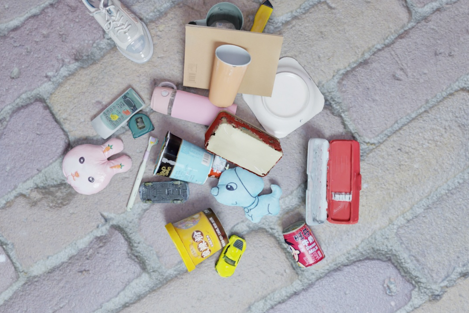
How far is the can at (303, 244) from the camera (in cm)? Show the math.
Edge pixels: (292, 224), (314, 264)
Physical size ≈ 10.7 cm
Size in pixels = √((314 - 292)² + (264 - 224)²) = 46 px
Focal length ≈ 400 px
Depth = focal length × physical size / size in pixels = 400 × 10.7 / 46 = 93.0 cm
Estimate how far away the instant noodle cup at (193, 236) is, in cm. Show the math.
Edge pixels: (169, 223), (193, 269)
Physical size ≈ 12.1 cm
Size in pixels = √((193 - 169)² + (269 - 223)²) = 52 px
Depth = focal length × physical size / size in pixels = 400 × 12.1 / 52 = 93.1 cm
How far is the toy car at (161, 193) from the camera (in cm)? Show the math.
Edge pixels: (139, 192), (189, 191)
Physical size ≈ 11.9 cm
Size in pixels = √((189 - 139)² + (192 - 191)²) = 50 px
Depth = focal length × physical size / size in pixels = 400 × 11.9 / 50 = 95.2 cm
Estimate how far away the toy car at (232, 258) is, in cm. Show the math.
Edge pixels: (240, 237), (220, 276)
Physical size ≈ 10.4 cm
Size in pixels = √((240 - 220)² + (276 - 237)²) = 44 px
Depth = focal length × physical size / size in pixels = 400 × 10.4 / 44 = 94.5 cm
